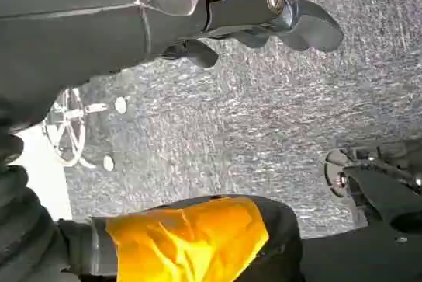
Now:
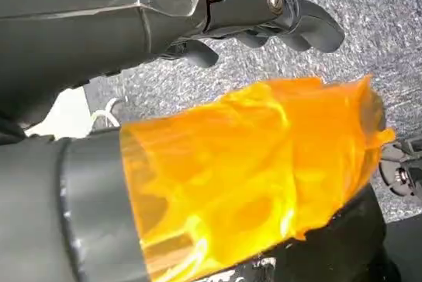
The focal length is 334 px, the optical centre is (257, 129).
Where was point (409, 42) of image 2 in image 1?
[369, 58]
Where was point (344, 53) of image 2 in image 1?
[310, 57]
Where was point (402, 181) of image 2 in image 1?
[342, 184]
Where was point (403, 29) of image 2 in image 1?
[366, 44]
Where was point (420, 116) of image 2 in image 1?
[367, 128]
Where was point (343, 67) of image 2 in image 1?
[306, 70]
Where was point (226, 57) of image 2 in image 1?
hidden
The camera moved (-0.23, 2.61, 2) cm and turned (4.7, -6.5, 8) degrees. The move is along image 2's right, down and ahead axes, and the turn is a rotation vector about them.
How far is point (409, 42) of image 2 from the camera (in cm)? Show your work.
In image 1: (369, 58)
Lens distortion: small
With the camera's turn undone = (369, 58) rotated by (-4.7, 6.5, -8) degrees = (401, 66)
Parallax in y = 66 - 42 = 24 px
Pixels from centre = 66 - 129 = -63 px
Depth = (focal length * move down - pixels from centre * move ahead) / parallax = (334 * 2.61 - (-63) * 2) / 24 = (871.74 - (-126)) / 24 = 997.74 / 24 = 41.6 cm
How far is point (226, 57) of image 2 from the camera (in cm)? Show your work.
In image 1: hidden, so can't triangulate
Depth ≈ 59.9 cm
